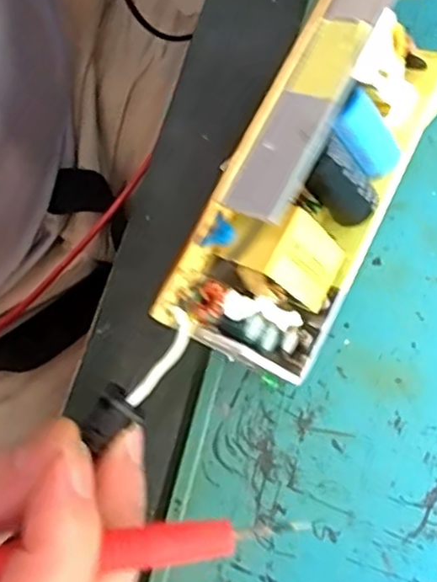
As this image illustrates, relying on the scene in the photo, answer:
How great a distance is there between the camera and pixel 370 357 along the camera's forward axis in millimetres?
226

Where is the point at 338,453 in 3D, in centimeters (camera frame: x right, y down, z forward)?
(4.2, 5.4, 22.3)

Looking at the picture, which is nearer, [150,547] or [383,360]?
[150,547]

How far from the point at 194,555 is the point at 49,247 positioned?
0.333 m

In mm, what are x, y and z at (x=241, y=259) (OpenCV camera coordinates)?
(7, -9, 188)

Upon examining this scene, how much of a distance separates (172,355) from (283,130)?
0.235 ft

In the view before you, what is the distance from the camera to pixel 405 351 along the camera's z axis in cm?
22.5

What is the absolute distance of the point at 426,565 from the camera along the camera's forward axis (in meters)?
0.214

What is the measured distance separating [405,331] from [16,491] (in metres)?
0.130

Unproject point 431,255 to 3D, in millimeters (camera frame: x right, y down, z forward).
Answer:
(78, -13, 228)

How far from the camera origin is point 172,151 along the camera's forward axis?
0.820 feet

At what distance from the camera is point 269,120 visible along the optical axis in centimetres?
18.9

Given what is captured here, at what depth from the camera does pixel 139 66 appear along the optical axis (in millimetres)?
465

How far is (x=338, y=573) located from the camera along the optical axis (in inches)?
8.56

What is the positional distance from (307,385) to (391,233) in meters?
0.062

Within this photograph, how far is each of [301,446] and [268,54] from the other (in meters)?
0.147

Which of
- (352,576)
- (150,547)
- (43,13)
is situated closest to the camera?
(150,547)

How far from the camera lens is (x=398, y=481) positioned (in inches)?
8.62

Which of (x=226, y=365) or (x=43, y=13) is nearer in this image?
(x=226, y=365)

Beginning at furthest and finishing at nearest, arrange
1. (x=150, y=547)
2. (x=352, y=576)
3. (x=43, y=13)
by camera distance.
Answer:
(x=43, y=13), (x=352, y=576), (x=150, y=547)

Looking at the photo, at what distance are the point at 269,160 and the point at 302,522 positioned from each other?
0.120 m

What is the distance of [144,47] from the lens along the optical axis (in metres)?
0.464
